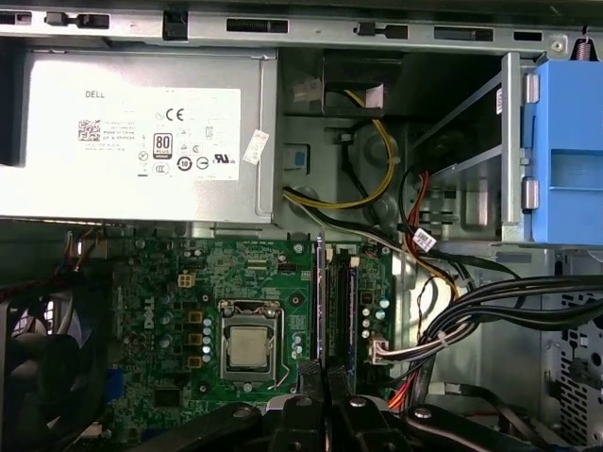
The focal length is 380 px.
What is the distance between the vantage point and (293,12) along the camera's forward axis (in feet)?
0.54

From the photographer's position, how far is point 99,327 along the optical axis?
0.826 feet

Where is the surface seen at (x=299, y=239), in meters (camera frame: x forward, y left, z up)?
(0.319, 0.002, -0.011)

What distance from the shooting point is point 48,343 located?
8.00 inches

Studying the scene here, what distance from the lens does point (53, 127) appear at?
0.561 ft

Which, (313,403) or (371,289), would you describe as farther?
(371,289)

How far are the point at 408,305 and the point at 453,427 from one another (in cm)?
23.2

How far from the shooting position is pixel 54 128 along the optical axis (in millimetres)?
171

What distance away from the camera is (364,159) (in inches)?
12.79

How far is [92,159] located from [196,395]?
217mm

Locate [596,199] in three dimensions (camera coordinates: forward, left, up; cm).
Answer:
(16.0, -12.7, 1.1)

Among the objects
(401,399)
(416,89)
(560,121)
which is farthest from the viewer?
(401,399)

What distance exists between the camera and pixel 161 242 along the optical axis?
31.0cm

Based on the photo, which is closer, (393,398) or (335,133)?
(393,398)

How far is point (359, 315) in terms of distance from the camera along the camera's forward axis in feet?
1.00

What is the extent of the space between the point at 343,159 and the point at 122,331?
0.24 meters

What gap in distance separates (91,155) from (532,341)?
0.37 metres

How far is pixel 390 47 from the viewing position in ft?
0.55

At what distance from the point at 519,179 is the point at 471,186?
128mm

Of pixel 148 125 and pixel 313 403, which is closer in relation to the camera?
pixel 313 403

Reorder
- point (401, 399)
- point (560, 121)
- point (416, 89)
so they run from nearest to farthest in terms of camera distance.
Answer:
1. point (560, 121)
2. point (416, 89)
3. point (401, 399)

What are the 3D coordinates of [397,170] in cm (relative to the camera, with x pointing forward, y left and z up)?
(32.0, -8.2, 4.7)

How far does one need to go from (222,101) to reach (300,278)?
0.17 metres
